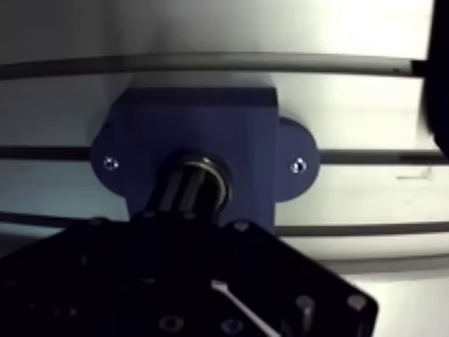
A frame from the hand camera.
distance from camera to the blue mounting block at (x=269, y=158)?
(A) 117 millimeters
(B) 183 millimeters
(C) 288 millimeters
B
